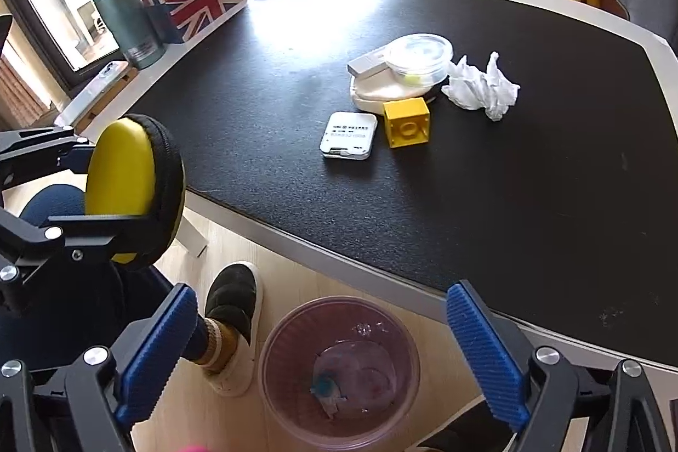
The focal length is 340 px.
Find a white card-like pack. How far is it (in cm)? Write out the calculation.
Location: (349, 135)
Edges: (324, 133), (373, 138)
Size in pixels = √((373 − 324)² + (138 − 133)²) = 49 px
Actual size ≈ 4.0 cm
Distance = focal length × actual size / size in pixels = 340 × 4.0 / 49 = 27.8 cm
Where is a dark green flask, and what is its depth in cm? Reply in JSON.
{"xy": [127, 22], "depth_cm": 39.3}
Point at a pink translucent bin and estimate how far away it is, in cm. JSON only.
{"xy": [340, 381], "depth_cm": 54.1}
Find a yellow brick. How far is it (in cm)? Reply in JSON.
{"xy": [406, 124], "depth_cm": 23.9}
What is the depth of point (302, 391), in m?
0.521
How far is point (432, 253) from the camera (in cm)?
20.1
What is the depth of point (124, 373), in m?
0.065
